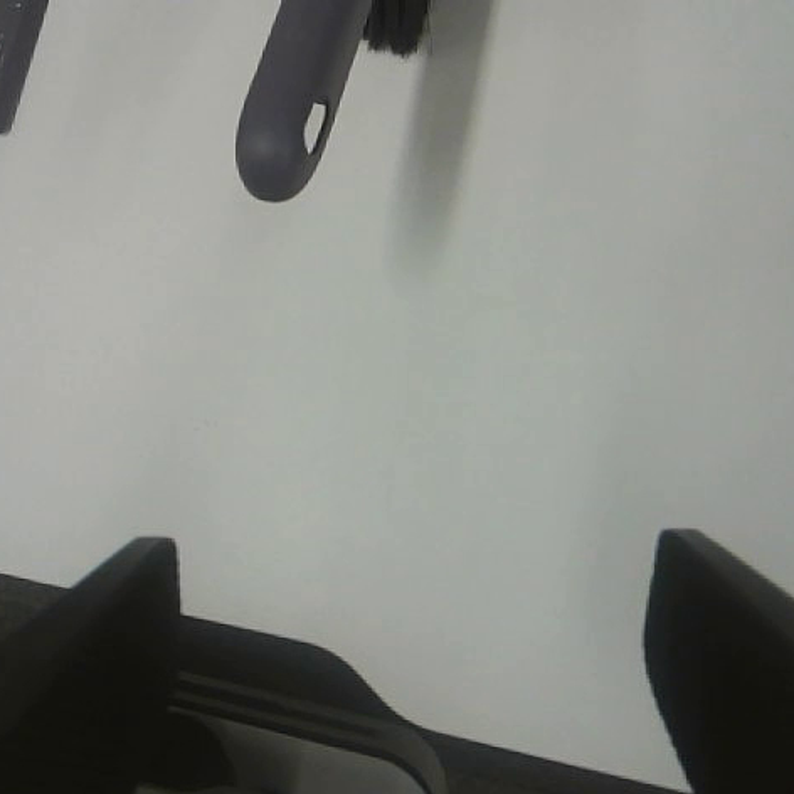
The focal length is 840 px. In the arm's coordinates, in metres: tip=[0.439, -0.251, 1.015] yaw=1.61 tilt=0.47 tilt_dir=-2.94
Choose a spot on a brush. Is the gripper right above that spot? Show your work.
Brush: at (313, 42)
Going straight down, the gripper lands at: (441, 498)
Error right in the image: about -0.044 m
Error up in the image: about 0.165 m
Image right, in the arm's axes = (cos(yaw), sin(yaw)) = (cos(1.61), sin(1.61)) = (-0.039, 0.999)
Image up, in the arm's axes = (-sin(yaw), cos(yaw)) = (-0.999, -0.039)
Move = error right * image right + error up * image up = -0.044 * (-0.039, 0.999) + 0.165 * (-0.999, -0.039) = (-0.163, -0.050) m
Target = tip + move = (0.439, -0.251) + (-0.163, -0.050) = (0.276, -0.301) m
Distance to move = sqrt((-0.163)^2 + (-0.050)^2) = 0.170 m
Lined up (within 0.02 m)? 0.170 >= 0.02, so no
